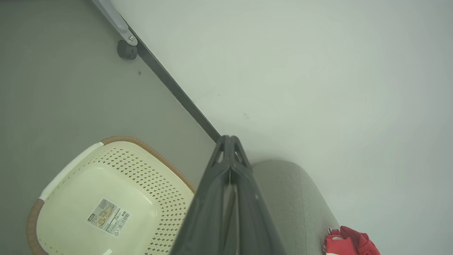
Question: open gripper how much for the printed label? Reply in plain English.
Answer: The printed label is roughly 8.2 cm across.

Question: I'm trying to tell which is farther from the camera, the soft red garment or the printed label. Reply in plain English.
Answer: Checking the soft red garment against the printed label, the farther from the camera turns out to be the soft red garment.

